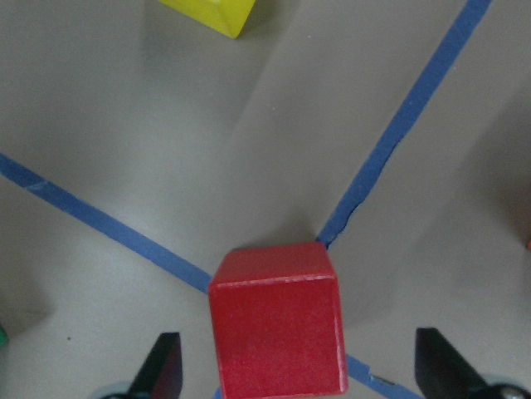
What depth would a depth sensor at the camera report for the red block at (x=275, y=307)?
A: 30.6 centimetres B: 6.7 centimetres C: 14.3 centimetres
C
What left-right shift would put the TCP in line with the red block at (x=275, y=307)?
0.9 centimetres left
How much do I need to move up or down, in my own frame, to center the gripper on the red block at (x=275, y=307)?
2.0 centimetres up
